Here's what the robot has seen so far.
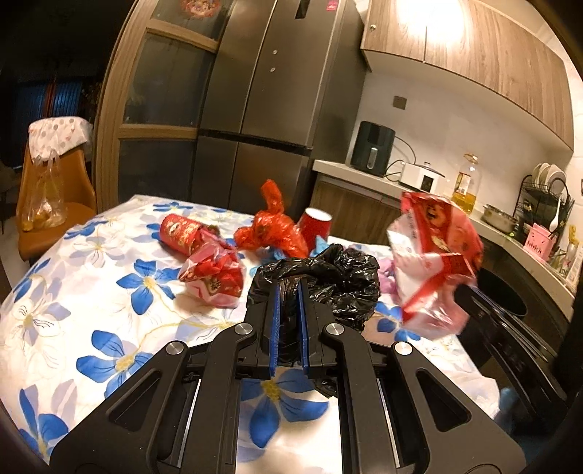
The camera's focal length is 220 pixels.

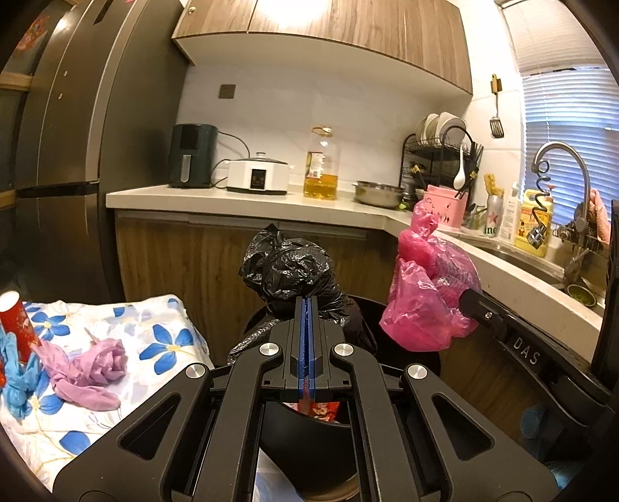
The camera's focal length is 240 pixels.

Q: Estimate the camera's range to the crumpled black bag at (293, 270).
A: About 12.8 cm.
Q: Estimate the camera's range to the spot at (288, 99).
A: Looks like 110.3 cm.
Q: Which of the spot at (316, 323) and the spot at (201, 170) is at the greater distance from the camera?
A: The farther one is the spot at (201, 170).
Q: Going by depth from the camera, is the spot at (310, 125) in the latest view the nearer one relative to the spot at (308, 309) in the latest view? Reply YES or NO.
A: NO
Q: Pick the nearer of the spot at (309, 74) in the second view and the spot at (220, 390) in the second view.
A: Going with the spot at (220, 390) in the second view.
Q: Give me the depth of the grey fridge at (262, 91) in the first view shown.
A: 88.4 cm.
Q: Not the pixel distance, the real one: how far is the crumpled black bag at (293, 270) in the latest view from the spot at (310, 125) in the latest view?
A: The distance is about 122.7 cm.
